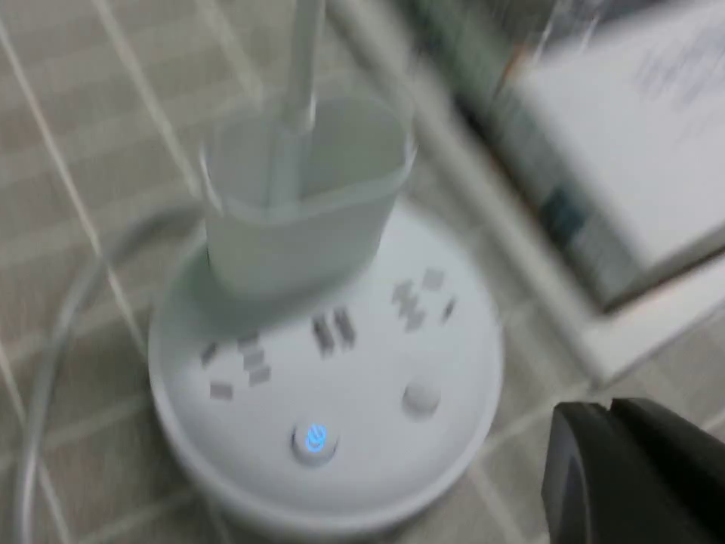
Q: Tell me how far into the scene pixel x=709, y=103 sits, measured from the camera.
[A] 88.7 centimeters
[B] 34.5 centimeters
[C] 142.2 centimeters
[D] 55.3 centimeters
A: B
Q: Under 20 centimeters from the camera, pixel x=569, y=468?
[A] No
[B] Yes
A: B
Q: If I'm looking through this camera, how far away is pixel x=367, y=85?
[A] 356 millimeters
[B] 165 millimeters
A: A
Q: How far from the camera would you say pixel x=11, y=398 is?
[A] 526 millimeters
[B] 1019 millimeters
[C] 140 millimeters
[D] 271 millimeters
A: D
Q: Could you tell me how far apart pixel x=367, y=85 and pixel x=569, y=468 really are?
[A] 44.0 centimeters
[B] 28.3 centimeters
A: B
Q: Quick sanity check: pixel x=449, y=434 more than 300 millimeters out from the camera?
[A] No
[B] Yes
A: A
